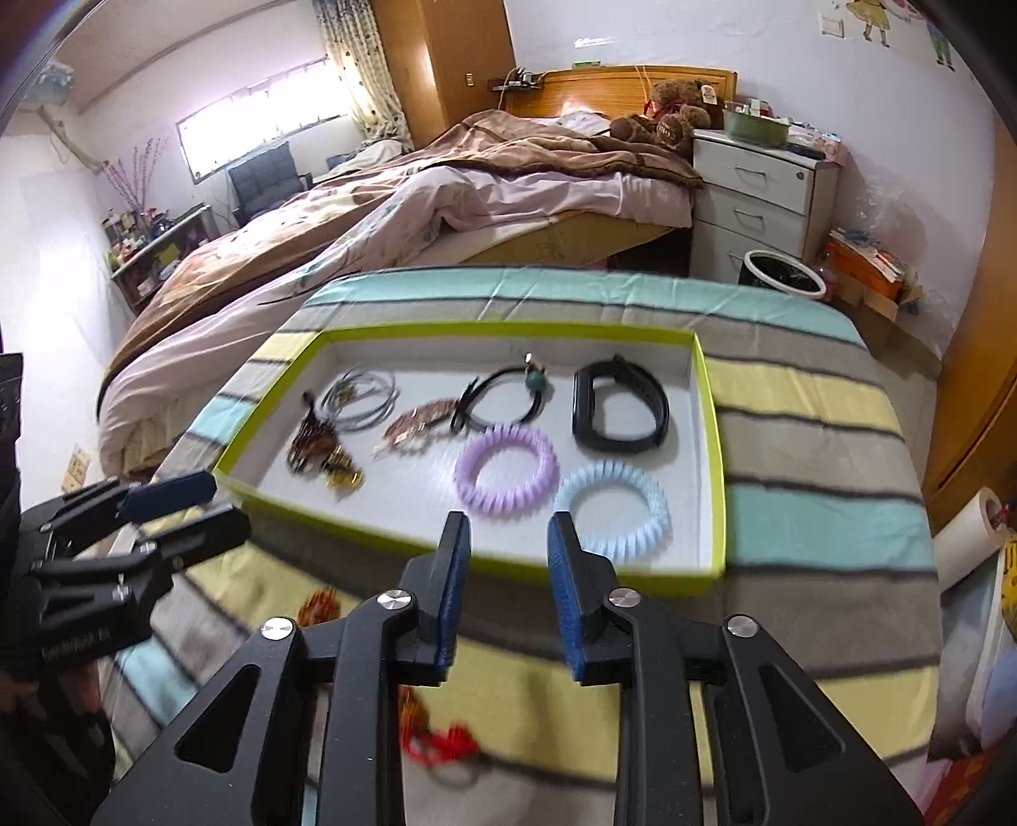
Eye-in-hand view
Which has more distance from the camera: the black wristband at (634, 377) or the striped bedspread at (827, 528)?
black wristband
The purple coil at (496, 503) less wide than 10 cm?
yep
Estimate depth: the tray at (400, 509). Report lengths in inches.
7.8
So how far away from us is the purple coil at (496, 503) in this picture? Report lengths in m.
0.187
